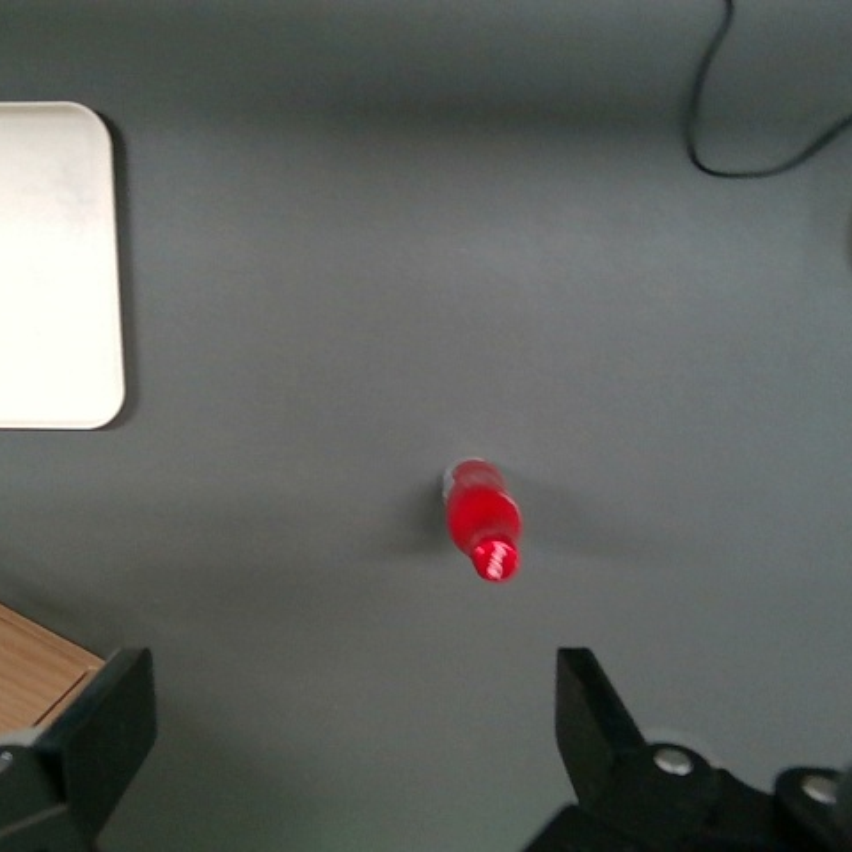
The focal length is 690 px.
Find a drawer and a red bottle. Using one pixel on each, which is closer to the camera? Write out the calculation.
Drawer: at (4, 675), depth ≈ 54.9 cm
Red bottle: at (481, 513), depth ≈ 46.0 cm
Depths: 46.0 < 54.9
Closer to the camera: red bottle
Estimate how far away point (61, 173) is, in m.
0.565
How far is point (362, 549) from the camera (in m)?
0.611
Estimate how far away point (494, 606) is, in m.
0.616
